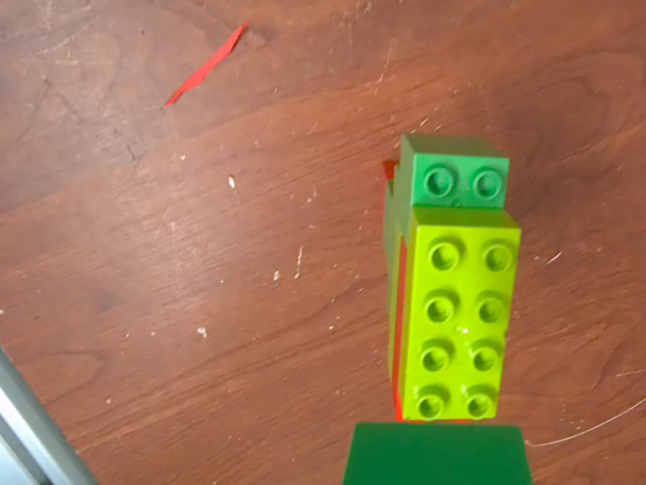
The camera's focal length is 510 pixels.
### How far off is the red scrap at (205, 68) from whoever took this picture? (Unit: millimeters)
About 286 mm from the camera.

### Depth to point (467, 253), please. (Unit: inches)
I'd say 5.9 in.

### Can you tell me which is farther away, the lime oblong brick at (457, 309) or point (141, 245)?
Probably point (141, 245).

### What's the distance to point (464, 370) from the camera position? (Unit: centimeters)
About 16.2 cm.

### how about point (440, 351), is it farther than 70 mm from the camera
yes

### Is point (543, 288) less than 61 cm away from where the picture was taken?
yes

